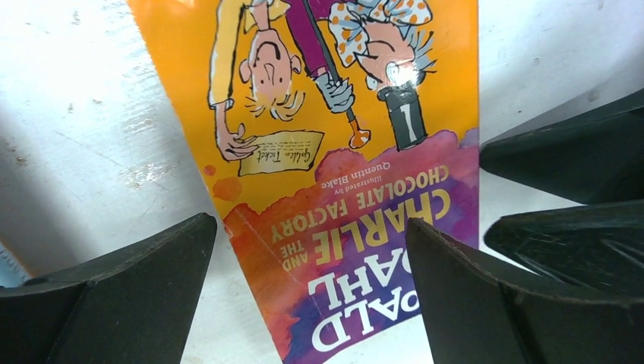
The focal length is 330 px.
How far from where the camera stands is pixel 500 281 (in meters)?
0.075

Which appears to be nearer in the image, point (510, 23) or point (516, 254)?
point (516, 254)

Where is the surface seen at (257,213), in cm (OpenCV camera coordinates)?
(-2.7, 1.2, 14.4)

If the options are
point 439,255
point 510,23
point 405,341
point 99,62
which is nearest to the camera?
point 439,255

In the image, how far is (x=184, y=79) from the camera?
115 mm

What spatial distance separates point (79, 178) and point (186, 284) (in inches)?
2.92

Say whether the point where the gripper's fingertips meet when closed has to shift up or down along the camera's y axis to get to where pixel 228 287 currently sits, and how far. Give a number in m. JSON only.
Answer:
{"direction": "down", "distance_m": 0.039}

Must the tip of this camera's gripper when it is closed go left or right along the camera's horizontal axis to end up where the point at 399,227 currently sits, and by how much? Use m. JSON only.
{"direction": "right", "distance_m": 0.046}

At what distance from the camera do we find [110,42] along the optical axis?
12.4 cm

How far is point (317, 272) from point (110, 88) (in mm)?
123

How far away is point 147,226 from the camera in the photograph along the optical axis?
0.158m

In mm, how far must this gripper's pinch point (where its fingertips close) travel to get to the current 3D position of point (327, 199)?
14

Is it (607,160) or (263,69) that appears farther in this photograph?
(607,160)

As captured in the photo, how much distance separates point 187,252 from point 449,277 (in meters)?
0.088

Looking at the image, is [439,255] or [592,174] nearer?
[439,255]

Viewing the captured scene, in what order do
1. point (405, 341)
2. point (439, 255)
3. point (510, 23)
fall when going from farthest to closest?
point (405, 341) → point (510, 23) → point (439, 255)

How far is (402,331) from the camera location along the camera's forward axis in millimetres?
229

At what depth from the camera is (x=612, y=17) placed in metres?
0.162

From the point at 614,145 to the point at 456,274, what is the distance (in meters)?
0.125

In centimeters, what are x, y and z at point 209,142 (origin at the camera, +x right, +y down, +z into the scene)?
(-4.3, -1.7, 12.7)

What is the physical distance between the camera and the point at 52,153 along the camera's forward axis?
13.6 centimetres

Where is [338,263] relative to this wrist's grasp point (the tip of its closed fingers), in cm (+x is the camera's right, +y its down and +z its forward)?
(1.4, 2.3, 1.9)

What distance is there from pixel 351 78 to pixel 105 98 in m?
0.100

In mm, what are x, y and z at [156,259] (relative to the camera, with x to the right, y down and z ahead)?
(-48, 22, 96)

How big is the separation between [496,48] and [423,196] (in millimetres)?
79

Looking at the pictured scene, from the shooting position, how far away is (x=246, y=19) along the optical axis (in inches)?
4.43

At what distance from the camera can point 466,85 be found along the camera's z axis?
148 mm
